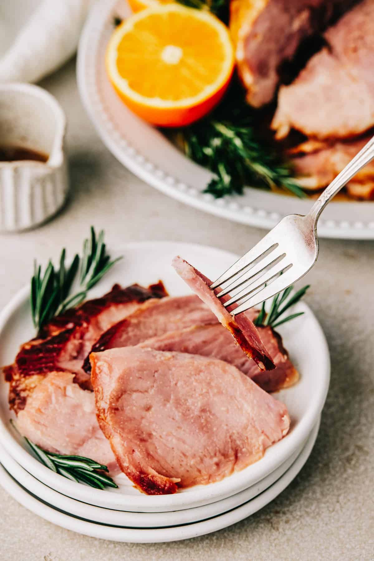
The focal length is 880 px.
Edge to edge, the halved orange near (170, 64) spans 7.9 centimeters.
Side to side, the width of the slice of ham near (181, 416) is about 9.0 centimeters.
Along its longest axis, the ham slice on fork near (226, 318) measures 6.8 centimeters.
